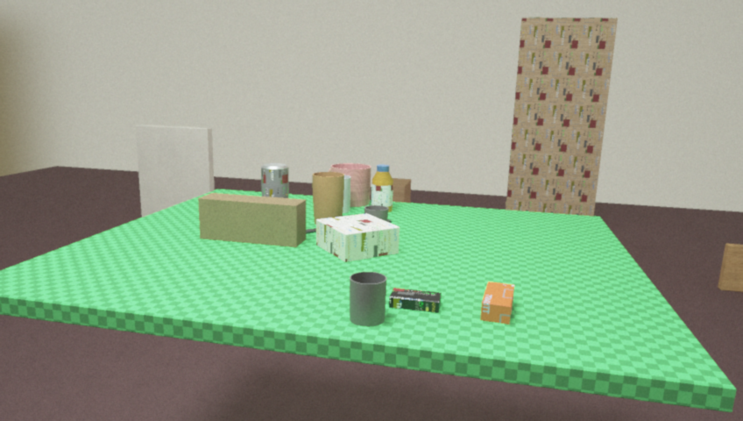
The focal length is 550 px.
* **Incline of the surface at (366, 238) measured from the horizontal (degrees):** 90°
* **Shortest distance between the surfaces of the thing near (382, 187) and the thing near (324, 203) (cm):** 12 centimeters
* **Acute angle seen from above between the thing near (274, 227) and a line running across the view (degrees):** 12°
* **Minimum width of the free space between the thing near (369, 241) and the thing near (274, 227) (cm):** 3 centimeters
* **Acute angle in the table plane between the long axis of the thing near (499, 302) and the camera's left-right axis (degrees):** 73°
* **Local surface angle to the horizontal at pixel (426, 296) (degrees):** 2°
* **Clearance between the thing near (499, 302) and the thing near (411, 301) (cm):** 6 centimeters
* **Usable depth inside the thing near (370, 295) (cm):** 5 centimeters
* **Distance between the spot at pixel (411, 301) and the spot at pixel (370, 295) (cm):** 8 centimeters
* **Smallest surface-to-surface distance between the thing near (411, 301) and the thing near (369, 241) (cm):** 17 centimeters
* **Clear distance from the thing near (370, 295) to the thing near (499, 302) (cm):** 12 centimeters
